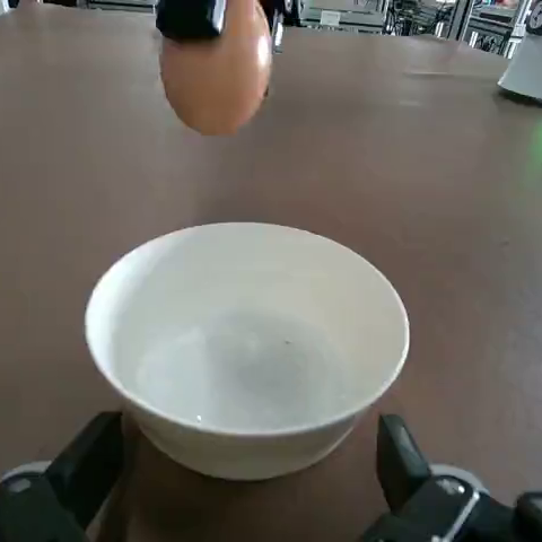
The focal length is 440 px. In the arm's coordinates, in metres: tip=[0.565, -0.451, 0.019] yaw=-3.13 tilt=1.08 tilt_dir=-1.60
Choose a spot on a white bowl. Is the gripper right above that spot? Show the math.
White bowl: at (247, 344)
Where the gripper would land: (250, 438)
Offset right in the picture ≈ -0.004 m
Offset up in the picture ≈ 0.043 m
Picture right, in the arm's axes = (cos(yaw), sin(yaw)) = (cos(-3.13), sin(-3.13)) = (-1.000, -0.012)
Picture up, in the arm's axes = (-sin(yaw), cos(yaw)) = (0.012, -1.000)
Move = offset right × picture right + offset up × picture up = -0.004 × (-1.000, -0.012) + 0.043 × (0.012, -1.000) = (0.005, -0.043) m
Goal = tip + move = (0.565, -0.451) + (0.005, -0.043) = (0.570, -0.494) m
Length of the move = √(0.005² + (-0.043)²) = 0.043 m
Lined up (within 0.02 m)? 0.043 ≥ 0.02, so no
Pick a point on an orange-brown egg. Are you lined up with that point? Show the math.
Orange-brown egg: at (217, 68)
Where the gripper would land: (250, 438)
Offset right in the picture ≈ -0.024 m
Offset up in the picture ≈ 0.103 m
Picture right, in the arm's axes = (cos(yaw), sin(yaw)) = (cos(-3.13), sin(-3.13)) = (-1.000, -0.012)
Picture up, in the arm's axes = (-sin(yaw), cos(yaw)) = (0.012, -1.000)
Move = offset right × picture right + offset up × picture up = -0.024 × (-1.000, -0.012) + 0.103 × (0.012, -1.000) = (0.025, -0.103) m
Goal = tip + move = (0.565, -0.451) + (0.025, -0.103) = (0.590, -0.554) m
Length of the move = √(0.025² + (-0.103)²) = 0.106 m
Lined up (within 0.02 m)? 0.106 ≥ 0.02, so no
